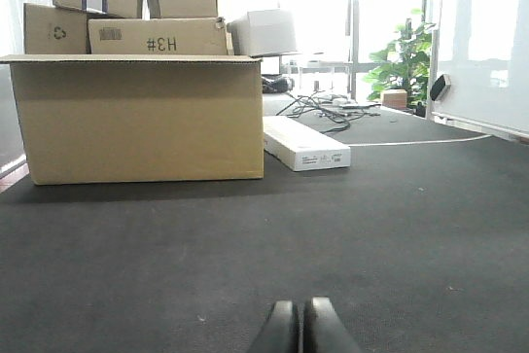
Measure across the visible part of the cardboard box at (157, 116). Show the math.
Real span ≈ 44.3 cm
Edge pixels: (20, 120), (261, 114)
Span in pixels = √((261 − 20)² + (120 − 114)²) = 241 px
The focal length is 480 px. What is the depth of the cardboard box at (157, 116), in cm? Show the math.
Depth = focal length × real span / span in pixels = 480 × 44.3 / 241 = 88.2 cm
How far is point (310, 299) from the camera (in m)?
0.525
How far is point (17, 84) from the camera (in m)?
0.869
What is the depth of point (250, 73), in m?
0.932
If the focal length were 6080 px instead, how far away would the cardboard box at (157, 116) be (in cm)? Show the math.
Depth = focal length × real span / span in pixels = 6080 × 44.3 / 241 = 1117.6 cm
